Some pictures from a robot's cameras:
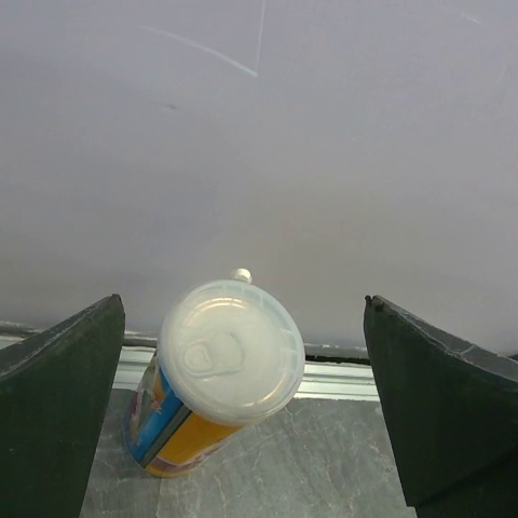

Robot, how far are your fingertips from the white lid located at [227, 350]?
3.9 centimetres
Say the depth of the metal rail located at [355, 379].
43.1 centimetres
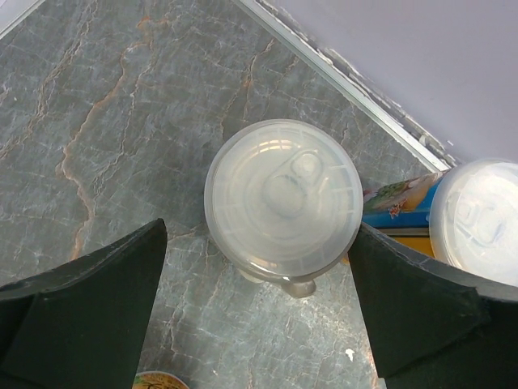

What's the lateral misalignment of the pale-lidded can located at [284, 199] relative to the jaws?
1.2 centimetres to the right
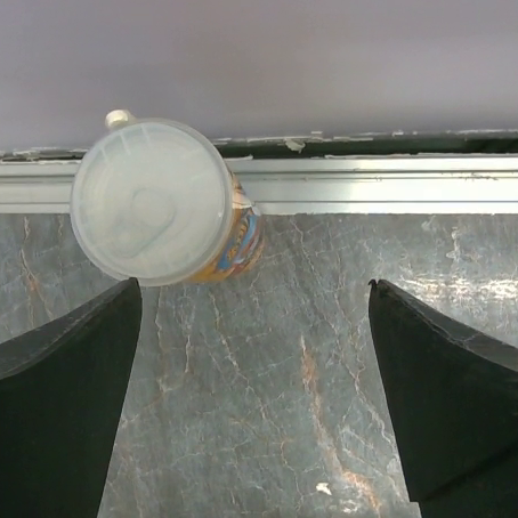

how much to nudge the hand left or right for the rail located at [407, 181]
11.9 centimetres to the right
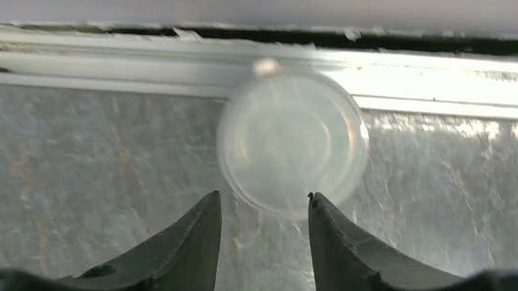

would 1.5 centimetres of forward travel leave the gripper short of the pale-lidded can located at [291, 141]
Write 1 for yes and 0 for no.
1
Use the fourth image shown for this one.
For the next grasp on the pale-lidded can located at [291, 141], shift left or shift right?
right
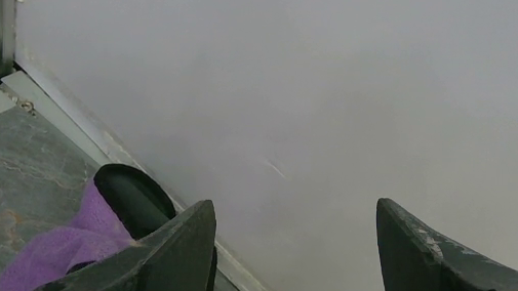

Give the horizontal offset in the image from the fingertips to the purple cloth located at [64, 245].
14.9 centimetres to the left
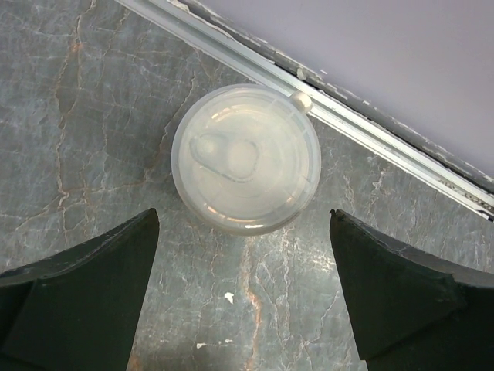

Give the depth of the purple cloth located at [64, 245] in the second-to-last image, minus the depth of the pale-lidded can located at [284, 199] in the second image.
12.6 centimetres
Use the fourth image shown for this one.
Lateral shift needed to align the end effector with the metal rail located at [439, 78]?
15.7 centimetres to the right
